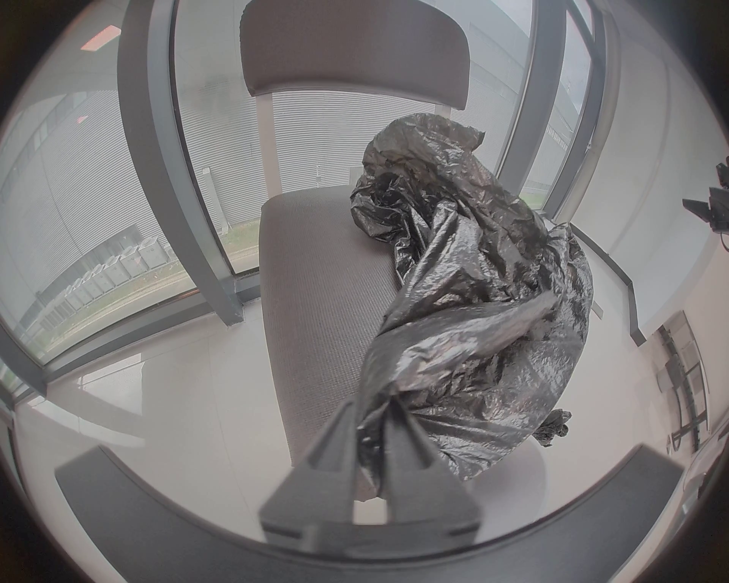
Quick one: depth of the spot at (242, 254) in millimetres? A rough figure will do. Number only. 607
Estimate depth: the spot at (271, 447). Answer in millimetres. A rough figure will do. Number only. 348
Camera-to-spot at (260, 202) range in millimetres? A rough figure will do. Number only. 510
